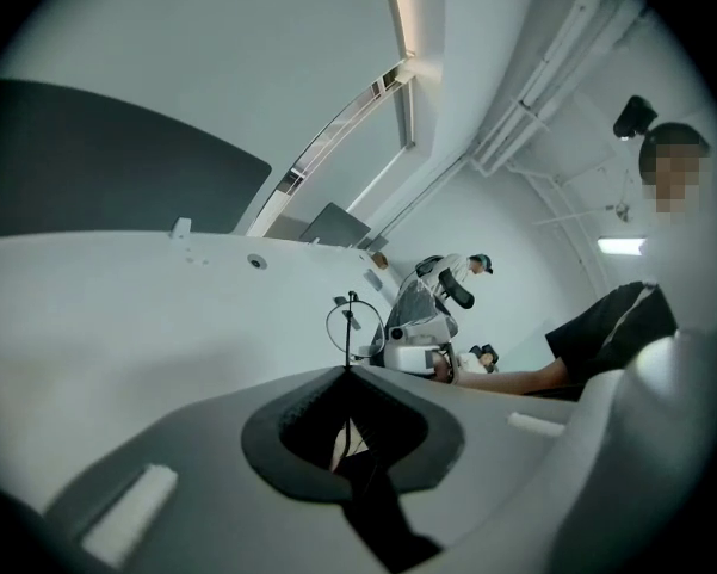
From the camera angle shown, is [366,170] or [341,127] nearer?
[341,127]

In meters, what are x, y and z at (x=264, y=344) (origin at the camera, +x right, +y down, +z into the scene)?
(-0.208, 0.129, 0.362)

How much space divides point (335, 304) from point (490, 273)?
8.623ft

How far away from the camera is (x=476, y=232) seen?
7.716 ft

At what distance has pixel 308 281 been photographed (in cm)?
68.3

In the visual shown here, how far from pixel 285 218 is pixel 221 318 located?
2.781 ft

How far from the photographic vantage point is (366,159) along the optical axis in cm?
105.6

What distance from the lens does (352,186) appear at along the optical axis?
1.24 m

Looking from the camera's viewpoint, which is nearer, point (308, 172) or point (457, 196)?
point (308, 172)

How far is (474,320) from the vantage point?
2.51 meters

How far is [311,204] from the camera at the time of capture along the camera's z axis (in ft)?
3.54

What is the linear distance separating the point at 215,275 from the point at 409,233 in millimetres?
2622

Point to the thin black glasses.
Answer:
(354, 333)

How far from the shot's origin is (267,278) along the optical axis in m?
0.51

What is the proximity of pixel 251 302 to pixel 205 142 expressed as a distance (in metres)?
0.36

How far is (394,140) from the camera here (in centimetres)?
105.7

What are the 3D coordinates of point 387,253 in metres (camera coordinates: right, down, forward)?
(0.443, -0.514, 2.726)

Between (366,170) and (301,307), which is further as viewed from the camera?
(366,170)
